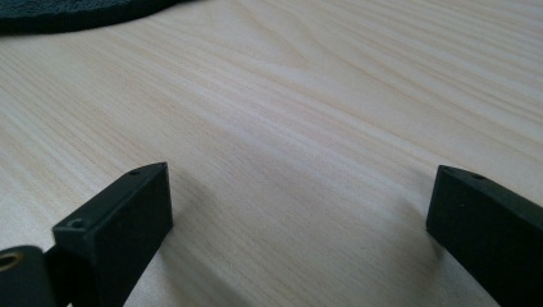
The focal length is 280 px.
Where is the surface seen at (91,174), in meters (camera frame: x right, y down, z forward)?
(-0.069, 0.008, 0.107)

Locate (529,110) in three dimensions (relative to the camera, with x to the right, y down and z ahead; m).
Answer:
(0.114, -0.019, 0.122)

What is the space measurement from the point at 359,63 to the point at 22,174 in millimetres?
150

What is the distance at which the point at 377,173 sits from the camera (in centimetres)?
10.7

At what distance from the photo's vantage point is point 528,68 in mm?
133

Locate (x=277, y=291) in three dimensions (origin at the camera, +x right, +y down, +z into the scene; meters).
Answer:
(0.002, 0.044, 0.088)

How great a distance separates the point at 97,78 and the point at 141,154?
5.0 centimetres

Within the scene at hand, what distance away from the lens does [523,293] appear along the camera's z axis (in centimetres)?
5.8

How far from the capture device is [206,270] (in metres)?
0.09

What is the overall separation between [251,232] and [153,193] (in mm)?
39

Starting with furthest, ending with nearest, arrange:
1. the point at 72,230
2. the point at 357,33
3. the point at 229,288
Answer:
the point at 357,33
the point at 229,288
the point at 72,230

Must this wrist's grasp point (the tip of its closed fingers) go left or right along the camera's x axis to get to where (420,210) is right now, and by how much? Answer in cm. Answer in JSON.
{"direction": "right", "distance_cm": 4.5}

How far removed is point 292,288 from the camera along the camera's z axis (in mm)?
88

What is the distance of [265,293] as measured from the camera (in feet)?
0.29

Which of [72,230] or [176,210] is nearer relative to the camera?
[72,230]

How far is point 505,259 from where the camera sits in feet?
0.21

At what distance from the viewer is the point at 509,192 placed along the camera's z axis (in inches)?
2.71

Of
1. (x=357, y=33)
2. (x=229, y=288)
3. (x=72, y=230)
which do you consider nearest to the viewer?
(x=72, y=230)

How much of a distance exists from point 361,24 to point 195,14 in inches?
3.54

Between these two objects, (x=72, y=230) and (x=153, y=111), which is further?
(x=153, y=111)

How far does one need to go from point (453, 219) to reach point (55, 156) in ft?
0.47

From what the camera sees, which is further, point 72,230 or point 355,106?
point 355,106

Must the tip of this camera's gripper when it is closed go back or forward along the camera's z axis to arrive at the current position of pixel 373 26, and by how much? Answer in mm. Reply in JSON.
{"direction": "forward", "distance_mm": 35}

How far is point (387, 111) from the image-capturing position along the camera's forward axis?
0.12m

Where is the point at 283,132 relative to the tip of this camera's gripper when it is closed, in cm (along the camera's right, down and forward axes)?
(-0.4, -1.5, 0.4)

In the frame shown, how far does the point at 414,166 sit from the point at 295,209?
0.165 ft

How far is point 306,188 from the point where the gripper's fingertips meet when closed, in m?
0.01
